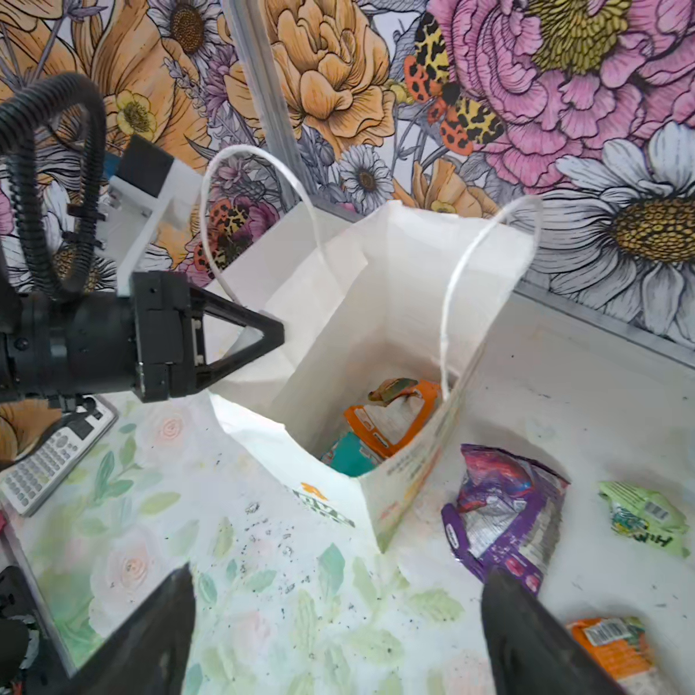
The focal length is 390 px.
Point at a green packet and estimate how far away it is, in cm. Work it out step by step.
Pixel: (647, 519)
Endpoints: (636, 540), (655, 491)
Apparent size = √((655 - 636)² + (540 - 491)²) = 53 px
Physical size ≈ 4.7 cm
Depth = focal length · physical size / apparent size = 390 · 4.7 / 53 = 34.6 cm
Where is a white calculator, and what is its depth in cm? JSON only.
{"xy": [26, 483], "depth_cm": 56.5}
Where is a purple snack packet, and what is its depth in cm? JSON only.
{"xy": [501, 522], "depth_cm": 37.4}
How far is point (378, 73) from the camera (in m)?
0.538
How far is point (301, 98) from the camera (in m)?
0.673
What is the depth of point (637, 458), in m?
0.429
